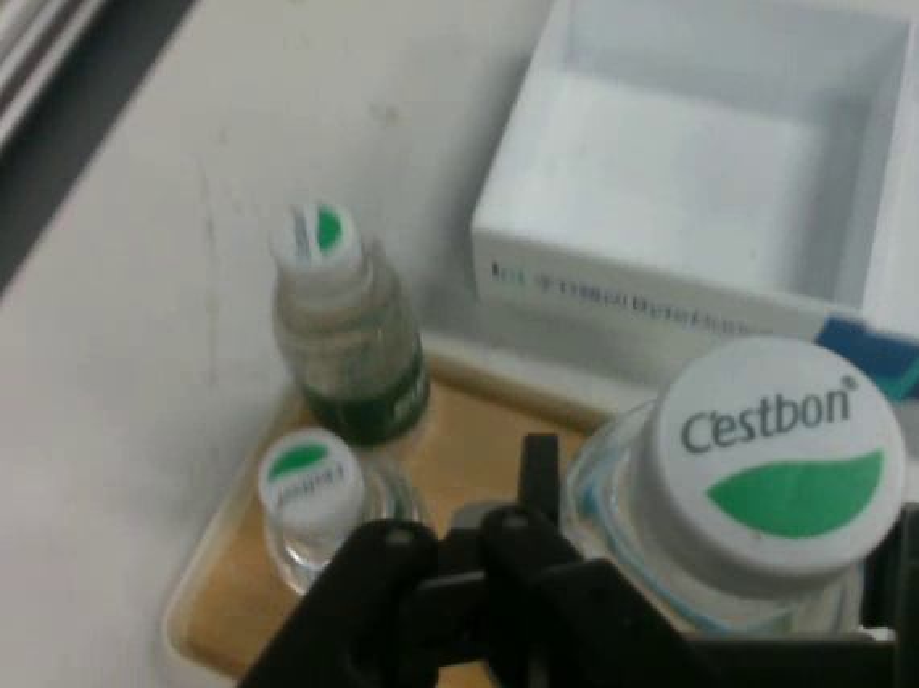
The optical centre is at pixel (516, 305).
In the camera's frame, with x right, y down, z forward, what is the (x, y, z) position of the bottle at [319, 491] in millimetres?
(-62, 59, 308)

